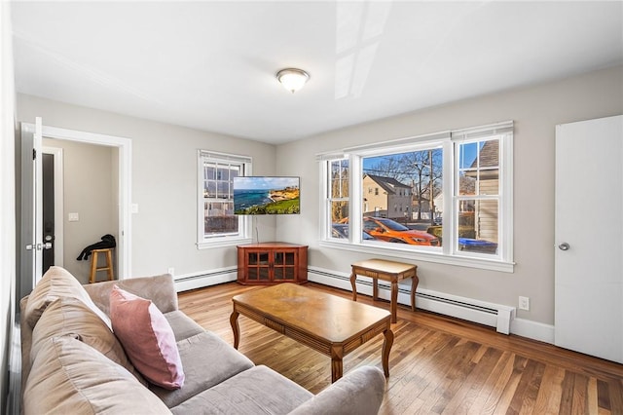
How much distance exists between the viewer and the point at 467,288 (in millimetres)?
3125

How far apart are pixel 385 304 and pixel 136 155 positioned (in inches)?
144

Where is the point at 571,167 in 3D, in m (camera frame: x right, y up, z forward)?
(2.22, 0.34, 2.47)

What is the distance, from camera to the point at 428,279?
3416 mm

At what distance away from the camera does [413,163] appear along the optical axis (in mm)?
3695

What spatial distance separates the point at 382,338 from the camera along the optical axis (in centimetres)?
274

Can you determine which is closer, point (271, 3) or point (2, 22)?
point (2, 22)

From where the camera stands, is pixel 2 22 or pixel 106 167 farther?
pixel 106 167

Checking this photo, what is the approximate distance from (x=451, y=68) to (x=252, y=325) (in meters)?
3.00

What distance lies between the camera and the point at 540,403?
72.4 inches

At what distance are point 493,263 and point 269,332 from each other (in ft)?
7.72

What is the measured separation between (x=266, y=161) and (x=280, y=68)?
2.88 meters

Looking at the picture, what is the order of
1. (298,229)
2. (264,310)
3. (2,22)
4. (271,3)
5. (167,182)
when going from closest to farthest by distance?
(2,22)
(271,3)
(264,310)
(167,182)
(298,229)

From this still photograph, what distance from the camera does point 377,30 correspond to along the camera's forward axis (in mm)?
1896

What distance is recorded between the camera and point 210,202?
454 centimetres

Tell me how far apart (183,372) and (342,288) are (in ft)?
10.2

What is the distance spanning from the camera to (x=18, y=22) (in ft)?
5.90

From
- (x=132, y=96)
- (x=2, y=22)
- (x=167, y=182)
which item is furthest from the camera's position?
(x=167, y=182)

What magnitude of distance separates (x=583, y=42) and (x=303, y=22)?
6.42ft

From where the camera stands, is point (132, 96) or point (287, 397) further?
point (132, 96)

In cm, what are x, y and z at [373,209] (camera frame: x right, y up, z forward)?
(87, -3, 411)

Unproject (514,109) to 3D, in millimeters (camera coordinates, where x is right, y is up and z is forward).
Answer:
(1973, 951, 2822)

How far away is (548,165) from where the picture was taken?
2.65 meters
